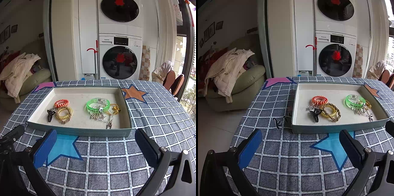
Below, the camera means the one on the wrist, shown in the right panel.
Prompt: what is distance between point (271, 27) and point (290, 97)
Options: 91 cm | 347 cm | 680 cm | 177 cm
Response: 91 cm

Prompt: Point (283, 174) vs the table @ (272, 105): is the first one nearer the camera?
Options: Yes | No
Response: Yes

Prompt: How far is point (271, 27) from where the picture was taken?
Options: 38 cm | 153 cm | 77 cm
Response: 77 cm

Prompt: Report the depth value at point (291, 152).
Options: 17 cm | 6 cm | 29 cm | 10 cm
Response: 17 cm

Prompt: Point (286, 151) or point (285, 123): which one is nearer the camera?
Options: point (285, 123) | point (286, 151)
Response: point (286, 151)

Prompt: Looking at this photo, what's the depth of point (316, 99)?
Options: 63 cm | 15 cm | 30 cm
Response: 30 cm

